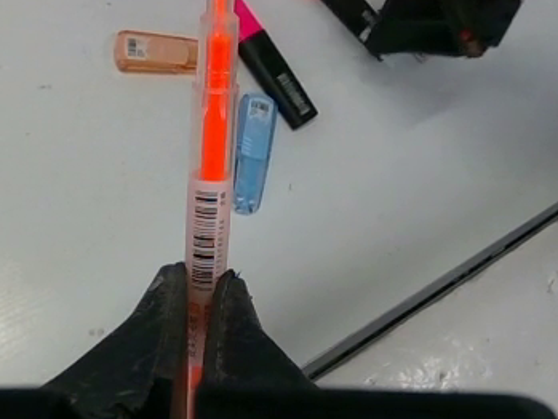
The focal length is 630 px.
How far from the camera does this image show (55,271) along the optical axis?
1.221 feet

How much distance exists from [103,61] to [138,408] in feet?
1.249

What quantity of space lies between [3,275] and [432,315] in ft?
0.963

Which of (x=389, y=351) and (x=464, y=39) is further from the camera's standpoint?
(x=389, y=351)

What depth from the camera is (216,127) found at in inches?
5.13

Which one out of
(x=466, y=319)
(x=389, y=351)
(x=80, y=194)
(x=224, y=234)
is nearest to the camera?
(x=224, y=234)

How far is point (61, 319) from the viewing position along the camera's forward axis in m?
0.367

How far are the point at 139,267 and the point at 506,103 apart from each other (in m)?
0.337

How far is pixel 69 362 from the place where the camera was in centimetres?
36.4

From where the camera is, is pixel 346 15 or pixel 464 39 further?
pixel 346 15

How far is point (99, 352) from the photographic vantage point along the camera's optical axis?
0.092 meters

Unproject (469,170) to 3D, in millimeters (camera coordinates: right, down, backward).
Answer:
(149, -31, -508)

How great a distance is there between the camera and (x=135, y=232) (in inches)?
15.59

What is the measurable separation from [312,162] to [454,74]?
158 millimetres

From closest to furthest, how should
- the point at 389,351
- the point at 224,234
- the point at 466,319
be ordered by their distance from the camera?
the point at 224,234
the point at 389,351
the point at 466,319

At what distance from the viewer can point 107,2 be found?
1.395 ft

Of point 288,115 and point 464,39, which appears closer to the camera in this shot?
point 464,39

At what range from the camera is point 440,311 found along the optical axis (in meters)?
0.465

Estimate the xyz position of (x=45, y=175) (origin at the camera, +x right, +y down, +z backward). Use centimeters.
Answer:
(-14.6, -2.1, -38.3)

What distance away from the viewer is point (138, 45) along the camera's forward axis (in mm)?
412

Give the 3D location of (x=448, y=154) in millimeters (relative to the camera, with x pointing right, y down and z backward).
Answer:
(132, -43, -504)

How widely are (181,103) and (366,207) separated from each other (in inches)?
6.03

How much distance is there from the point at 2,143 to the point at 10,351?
0.127 meters
